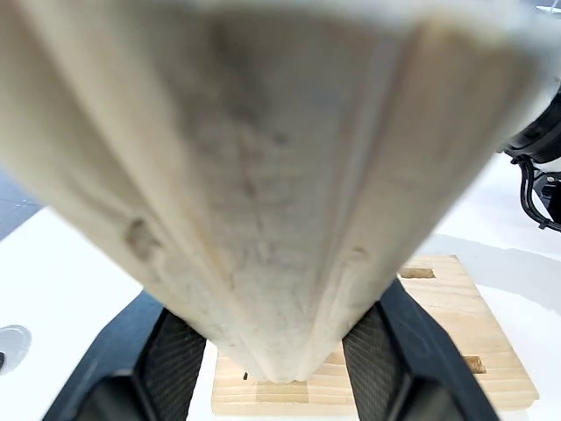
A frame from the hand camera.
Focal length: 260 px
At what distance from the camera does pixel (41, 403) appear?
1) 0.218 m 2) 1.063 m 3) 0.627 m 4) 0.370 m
1)

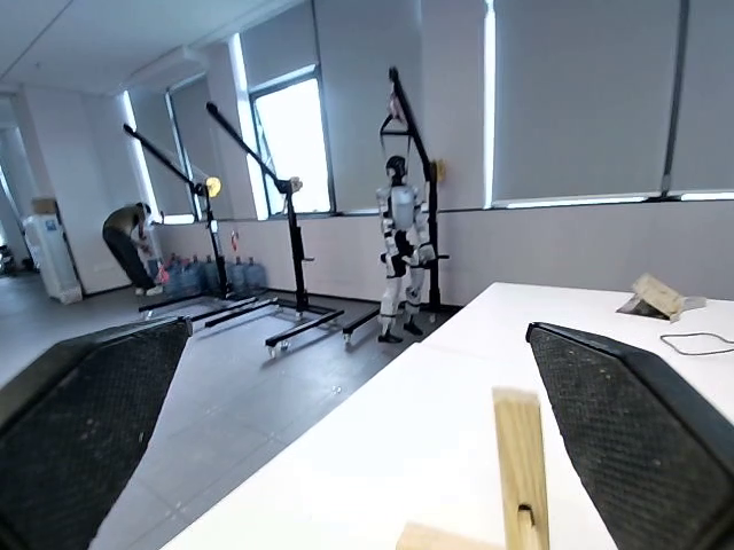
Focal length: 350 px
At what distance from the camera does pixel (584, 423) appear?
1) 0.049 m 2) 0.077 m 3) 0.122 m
2)

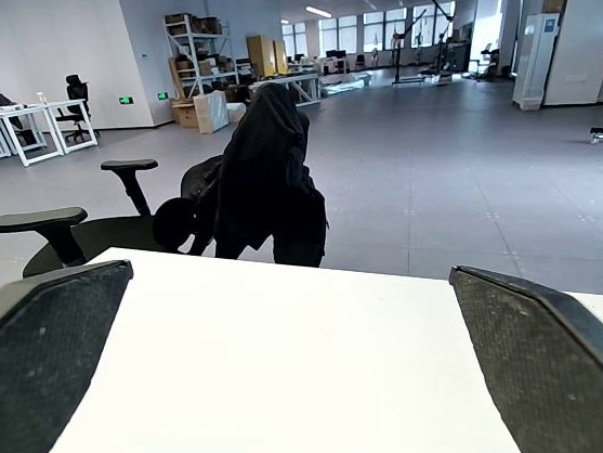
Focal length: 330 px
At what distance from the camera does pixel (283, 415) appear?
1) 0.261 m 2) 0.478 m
1)

